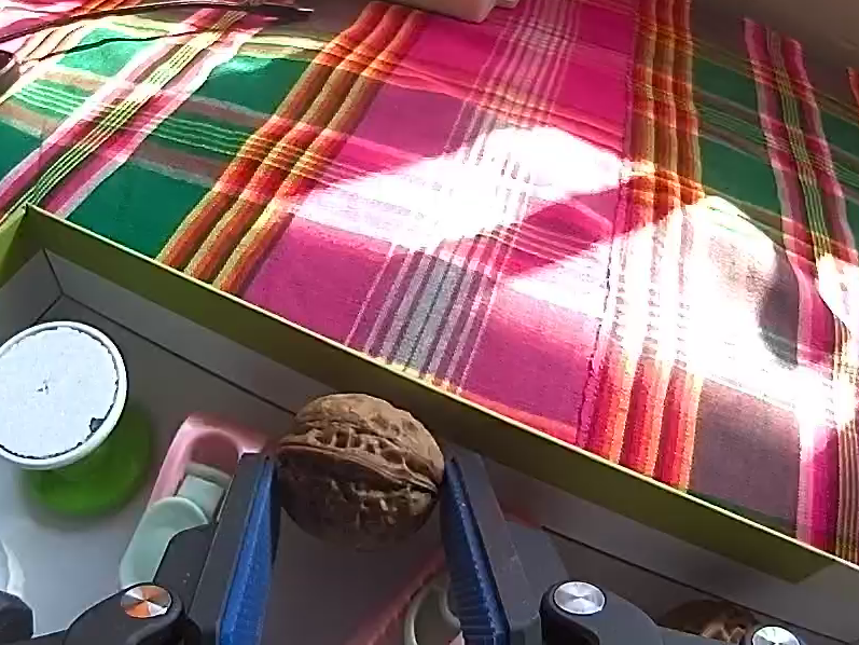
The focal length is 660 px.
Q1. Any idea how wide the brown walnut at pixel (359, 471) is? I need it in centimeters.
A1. I'd estimate 2.9 centimeters.

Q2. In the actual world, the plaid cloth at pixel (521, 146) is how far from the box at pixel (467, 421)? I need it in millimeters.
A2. Around 128 millimeters, point to point.

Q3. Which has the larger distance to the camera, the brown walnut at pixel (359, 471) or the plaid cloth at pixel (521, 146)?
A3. My answer is the plaid cloth.

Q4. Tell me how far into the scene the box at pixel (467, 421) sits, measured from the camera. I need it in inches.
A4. About 5.0 inches.

